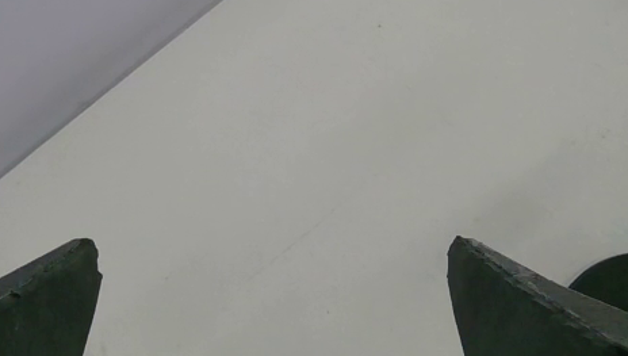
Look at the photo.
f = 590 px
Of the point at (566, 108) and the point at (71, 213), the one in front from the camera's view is the point at (566, 108).
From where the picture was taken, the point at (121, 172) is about 51.1 centimeters away.
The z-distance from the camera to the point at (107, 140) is 53.4 centimeters.
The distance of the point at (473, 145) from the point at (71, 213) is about 34.1 centimeters.
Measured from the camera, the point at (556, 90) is 42.6 centimeters away.
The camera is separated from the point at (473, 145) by 42.5 centimeters.
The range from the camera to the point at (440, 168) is 42.4 centimeters.
